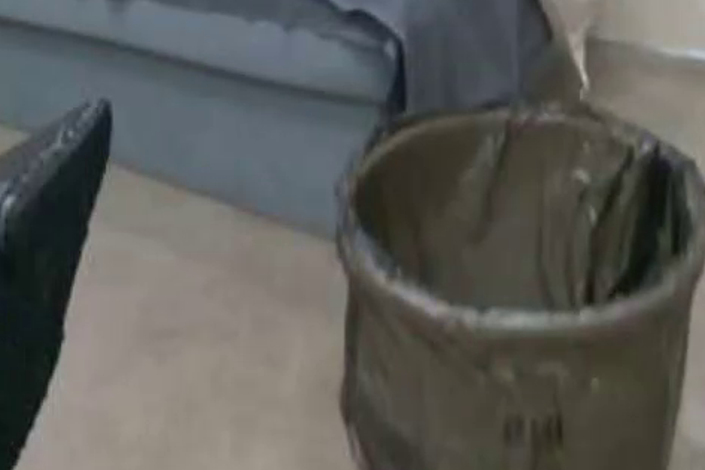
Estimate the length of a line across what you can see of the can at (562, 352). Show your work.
Physical span ≈ 21.4 cm
Endpoints: (345, 352), (686, 352)
Span in pixels = 686 - 345 = 341 px
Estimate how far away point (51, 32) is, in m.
1.213
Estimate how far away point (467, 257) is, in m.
0.623
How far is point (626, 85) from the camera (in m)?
1.294
